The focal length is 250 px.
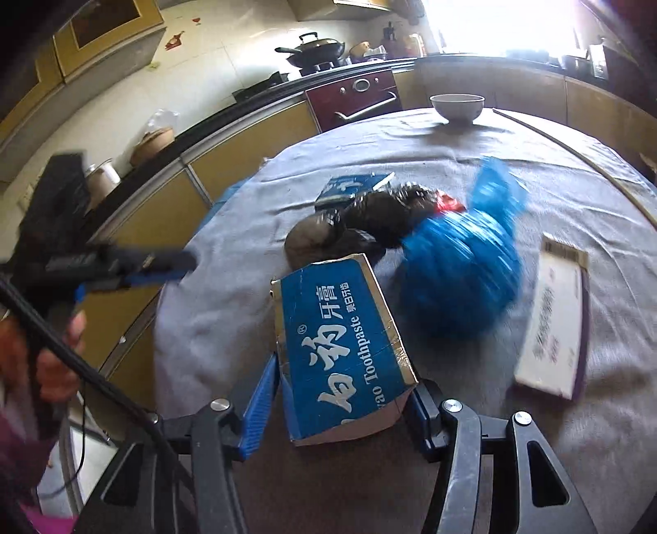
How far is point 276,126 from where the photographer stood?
58.7cm

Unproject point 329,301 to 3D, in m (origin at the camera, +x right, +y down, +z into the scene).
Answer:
(-0.001, 0.005, 0.118)

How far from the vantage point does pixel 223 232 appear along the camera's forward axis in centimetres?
34.5

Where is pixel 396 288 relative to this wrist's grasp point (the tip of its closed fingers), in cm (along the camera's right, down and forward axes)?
(4.6, -3.7, 5.1)

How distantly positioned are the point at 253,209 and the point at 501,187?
0.336 m

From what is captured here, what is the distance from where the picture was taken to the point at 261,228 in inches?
12.19

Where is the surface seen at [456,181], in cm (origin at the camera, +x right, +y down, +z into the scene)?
(14.2, -12.5, 24.7)

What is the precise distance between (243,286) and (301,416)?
179 mm

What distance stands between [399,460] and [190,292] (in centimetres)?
28.1

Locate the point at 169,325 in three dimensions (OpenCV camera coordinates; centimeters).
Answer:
(-18.6, 4.0, 24.3)

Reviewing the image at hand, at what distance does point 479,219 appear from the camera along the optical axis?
0.114 metres

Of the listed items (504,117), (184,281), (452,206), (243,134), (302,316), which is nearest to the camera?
(302,316)

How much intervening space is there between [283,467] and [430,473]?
0.083 metres

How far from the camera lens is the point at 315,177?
365 millimetres

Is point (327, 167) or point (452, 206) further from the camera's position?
point (327, 167)

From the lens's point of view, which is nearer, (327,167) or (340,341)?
(340,341)

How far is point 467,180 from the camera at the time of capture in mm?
241

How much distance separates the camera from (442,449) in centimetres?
6.3

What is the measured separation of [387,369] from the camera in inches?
3.64

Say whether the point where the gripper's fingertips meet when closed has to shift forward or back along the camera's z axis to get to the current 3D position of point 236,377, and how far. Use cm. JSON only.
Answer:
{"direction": "forward", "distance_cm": 4.4}

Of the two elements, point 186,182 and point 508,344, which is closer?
point 508,344

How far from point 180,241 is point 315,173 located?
1.209 ft

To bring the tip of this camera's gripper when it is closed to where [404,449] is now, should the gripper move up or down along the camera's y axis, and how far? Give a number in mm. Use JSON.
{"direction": "down", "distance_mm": 48}

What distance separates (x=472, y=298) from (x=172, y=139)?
1.021m

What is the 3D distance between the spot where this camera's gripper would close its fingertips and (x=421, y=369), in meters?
0.052

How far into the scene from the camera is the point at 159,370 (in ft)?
0.664

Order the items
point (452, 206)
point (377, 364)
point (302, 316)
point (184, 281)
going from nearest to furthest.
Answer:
point (377, 364)
point (302, 316)
point (452, 206)
point (184, 281)
